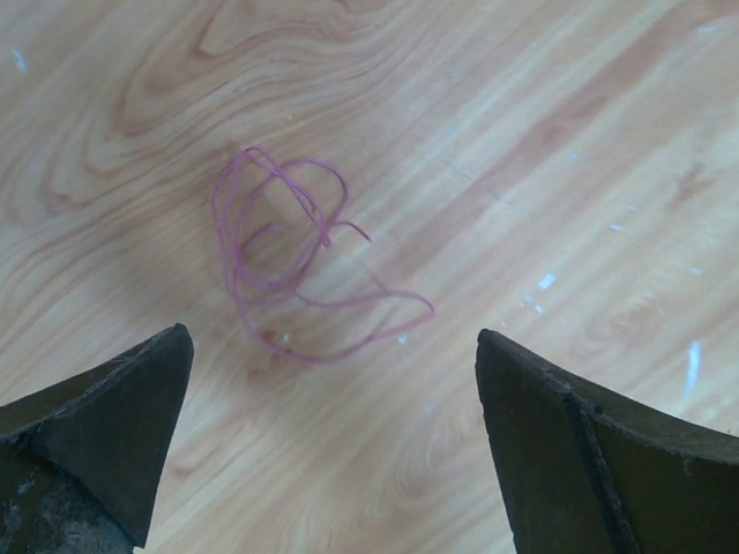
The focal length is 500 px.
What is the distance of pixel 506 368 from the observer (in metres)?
0.126

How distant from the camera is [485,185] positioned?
20.7 centimetres

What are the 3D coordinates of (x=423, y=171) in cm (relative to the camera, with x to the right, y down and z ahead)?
(2.1, -4.2, 19.9)

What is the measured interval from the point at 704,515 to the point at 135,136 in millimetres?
180

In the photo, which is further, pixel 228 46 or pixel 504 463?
pixel 228 46

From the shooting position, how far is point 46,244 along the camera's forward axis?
0.174m

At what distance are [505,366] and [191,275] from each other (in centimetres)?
12.4

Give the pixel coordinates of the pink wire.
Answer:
[299,260]

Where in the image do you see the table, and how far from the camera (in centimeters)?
(588, 139), 21.1 centimeters

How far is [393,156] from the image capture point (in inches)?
7.63

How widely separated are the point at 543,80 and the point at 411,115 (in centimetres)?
5.4

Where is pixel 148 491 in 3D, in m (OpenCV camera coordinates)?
(-0.052, 0.051, 0.113)

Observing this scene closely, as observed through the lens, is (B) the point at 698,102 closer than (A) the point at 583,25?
No

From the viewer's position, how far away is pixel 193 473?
8.69 inches

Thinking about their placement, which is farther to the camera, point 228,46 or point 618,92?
point 618,92

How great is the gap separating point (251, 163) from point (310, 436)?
4.96 inches

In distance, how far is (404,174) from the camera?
0.197 m

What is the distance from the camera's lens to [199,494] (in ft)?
0.738

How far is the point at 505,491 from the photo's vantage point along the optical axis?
0.414 ft
